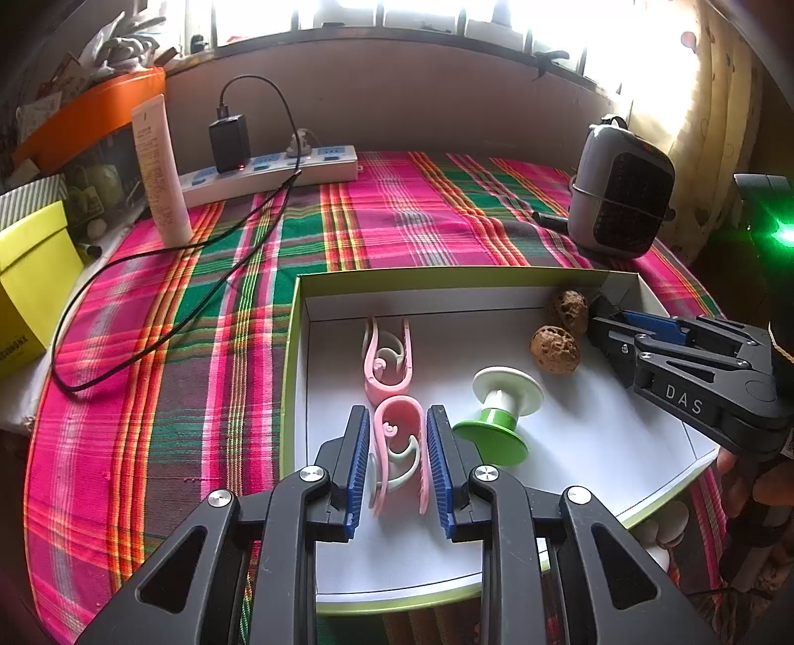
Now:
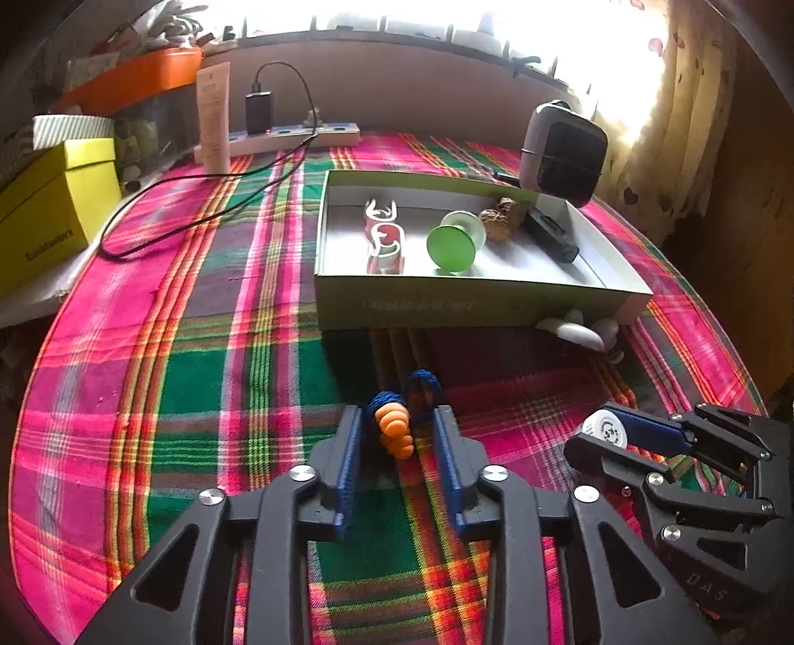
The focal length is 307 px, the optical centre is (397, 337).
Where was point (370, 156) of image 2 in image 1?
[372, 198]
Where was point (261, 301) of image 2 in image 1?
hidden
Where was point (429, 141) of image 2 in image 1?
[446, 161]
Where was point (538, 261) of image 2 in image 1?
[606, 394]
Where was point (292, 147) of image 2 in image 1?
[272, 187]
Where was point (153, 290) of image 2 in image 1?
[106, 471]
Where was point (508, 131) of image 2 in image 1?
[535, 141]
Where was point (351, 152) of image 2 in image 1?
[347, 191]
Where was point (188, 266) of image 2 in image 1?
[136, 437]
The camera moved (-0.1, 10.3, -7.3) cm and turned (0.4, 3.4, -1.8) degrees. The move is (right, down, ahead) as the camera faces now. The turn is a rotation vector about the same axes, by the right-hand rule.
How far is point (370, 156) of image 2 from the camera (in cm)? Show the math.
Same point in image 1: (372, 198)
Lens distortion: too large to triangulate
Estimated depth: about 35.6 cm
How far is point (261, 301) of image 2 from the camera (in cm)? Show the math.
Same point in image 1: hidden, so can't triangulate
Estimated depth: about 16.6 cm
